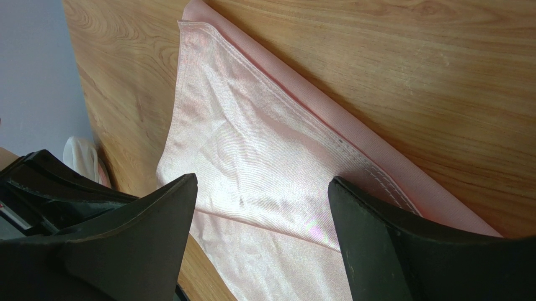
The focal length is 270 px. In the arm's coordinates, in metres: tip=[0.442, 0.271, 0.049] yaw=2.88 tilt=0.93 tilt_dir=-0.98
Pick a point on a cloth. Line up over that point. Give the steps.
Cloth: at (265, 138)
Spot straight below the gripper: (296, 166)
Gap right in the picture: about -0.026 m
Gap up in the picture: about 0.013 m
Picture right, in the arm's axes = (cos(yaw), sin(yaw)) = (cos(2.88), sin(2.88)) = (-0.966, 0.259)
Picture up, in the arm's axes = (-sin(yaw), cos(yaw)) = (-0.259, -0.966)
Move = gap right * picture right + gap up * picture up = -0.026 * (-0.966, 0.259) + 0.013 * (-0.259, -0.966) = (0.022, -0.019) m
Target = tip + move = (0.442, 0.271) + (0.022, -0.019) = (0.464, 0.252) m
Length of the move = sqrt(0.022^2 + (-0.019)^2) = 0.029 m
Lined up before moving (within 0.02 m)? 0.029 >= 0.02, so no
